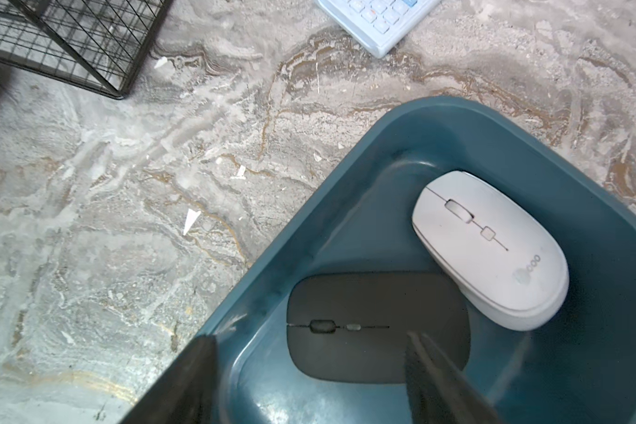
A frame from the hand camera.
- If the white mouse at column 489, row 249 were mistakenly moved to exactly where the black mouse at column 367, row 322 is, would it shift to the left or right?
- Left
- Suppose the black mouse at column 367, row 322 is rotated so it points at the white mouse at column 489, row 249. Does it then point right or left in the camera's view?
- Right
